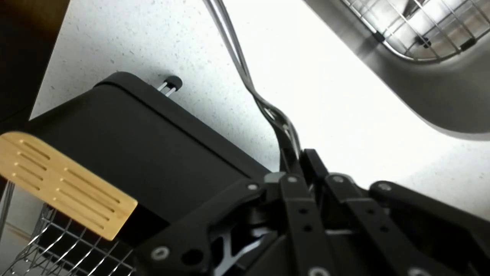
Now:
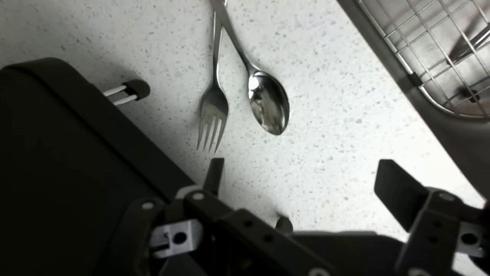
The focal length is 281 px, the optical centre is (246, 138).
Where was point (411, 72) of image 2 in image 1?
[375, 31]
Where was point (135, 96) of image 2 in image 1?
[175, 88]
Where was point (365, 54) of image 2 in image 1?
[327, 34]
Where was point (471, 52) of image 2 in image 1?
[419, 7]
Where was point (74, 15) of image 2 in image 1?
[119, 36]
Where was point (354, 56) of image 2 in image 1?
[320, 37]
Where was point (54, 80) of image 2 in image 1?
[130, 86]
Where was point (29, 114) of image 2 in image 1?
[127, 110]
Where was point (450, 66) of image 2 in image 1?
[404, 22]
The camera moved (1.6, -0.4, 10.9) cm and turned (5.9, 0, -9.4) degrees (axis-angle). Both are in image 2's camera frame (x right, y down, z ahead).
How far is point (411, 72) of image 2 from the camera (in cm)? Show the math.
Same point in image 1: (375, 31)
Lens distortion: small
Without the rotation = (375, 31) rotated by (-5.9, 0, 9.4) degrees = (384, 84)
Parallax in x = 384 − 411 = -27 px
Pixels from centre = 384 − 246 = 138 px
Depth = (focal length × move right − pixels from centre × move ahead) ÷ parallax = (281 × 1.6 − 138 × 10.9) ÷ (-27) = (449.6 − 1504.2) ÷ (-27) = -1054.6 ÷ (-27) = 39.1 cm
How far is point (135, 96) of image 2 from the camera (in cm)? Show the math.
Same point in image 1: (175, 88)
Lens distortion: small
Without the rotation = (175, 88) rotated by (-5.9, 0, 9.4) degrees = (183, 107)
Parallax in x = 183 − 135 = 48 px
Pixels from centre = 183 − 246 = -63 px
Depth = (focal length × move right − pixels from centre × move ahead) ÷ parallax = (281 × 1.6 − (-63) × 10.9) ÷ 48 = (449.6 − (-686.7)) ÷ 48 = 1136.3 ÷ 48 = 23.7 cm
